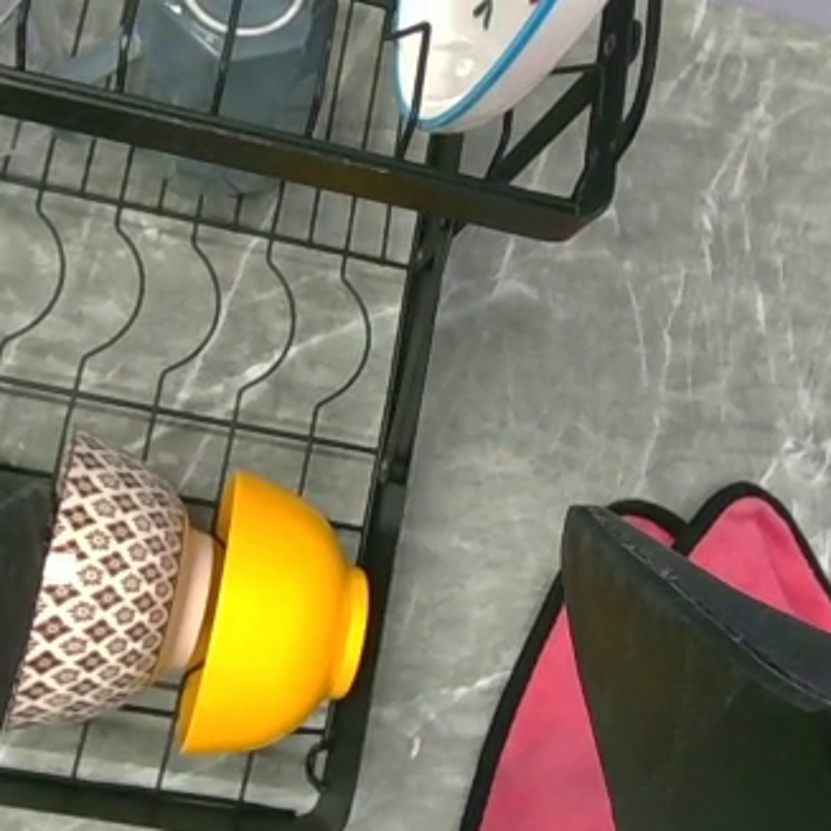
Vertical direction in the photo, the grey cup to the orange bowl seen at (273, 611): down.
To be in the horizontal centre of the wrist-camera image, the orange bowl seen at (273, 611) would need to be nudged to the right.
